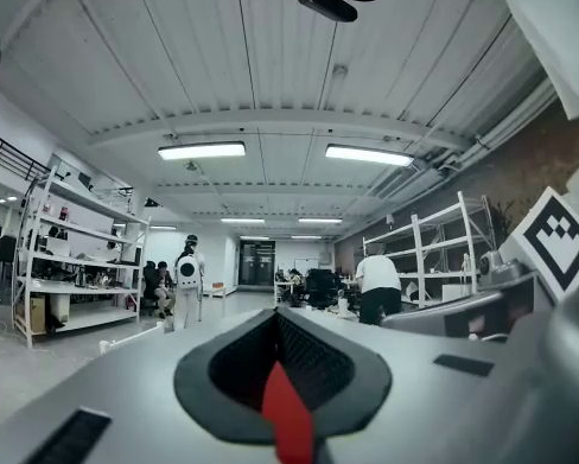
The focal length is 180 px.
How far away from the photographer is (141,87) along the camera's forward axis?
114.1cm

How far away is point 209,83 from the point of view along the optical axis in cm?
133.2

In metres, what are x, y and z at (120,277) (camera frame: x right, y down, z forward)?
(-3.037, 0.890, 2.411)

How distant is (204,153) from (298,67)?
4.686 feet

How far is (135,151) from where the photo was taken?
2.155m

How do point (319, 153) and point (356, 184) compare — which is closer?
point (319, 153)

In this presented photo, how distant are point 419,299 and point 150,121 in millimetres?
4628

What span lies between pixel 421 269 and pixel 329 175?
225.2cm

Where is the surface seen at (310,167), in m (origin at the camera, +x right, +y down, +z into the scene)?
(0.375, -1.117, 3.005)

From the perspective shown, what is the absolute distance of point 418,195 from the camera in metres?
3.124

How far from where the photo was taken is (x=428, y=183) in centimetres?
273.1

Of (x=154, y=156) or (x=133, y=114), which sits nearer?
(x=133, y=114)

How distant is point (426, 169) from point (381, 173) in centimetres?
86.1

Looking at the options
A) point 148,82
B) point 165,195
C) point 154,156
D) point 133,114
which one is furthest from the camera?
point 165,195

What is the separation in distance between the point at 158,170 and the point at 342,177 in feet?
11.811

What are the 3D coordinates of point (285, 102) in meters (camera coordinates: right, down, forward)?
(-0.021, -1.405, 1.663)

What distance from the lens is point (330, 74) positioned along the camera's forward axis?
1316mm

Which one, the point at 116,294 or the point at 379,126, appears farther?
the point at 116,294

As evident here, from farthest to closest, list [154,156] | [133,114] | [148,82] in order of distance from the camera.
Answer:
[154,156] > [133,114] > [148,82]

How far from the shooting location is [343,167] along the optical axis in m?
2.980

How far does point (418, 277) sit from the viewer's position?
8.376ft

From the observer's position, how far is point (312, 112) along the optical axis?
5.744ft

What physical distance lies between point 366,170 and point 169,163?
3.573 meters
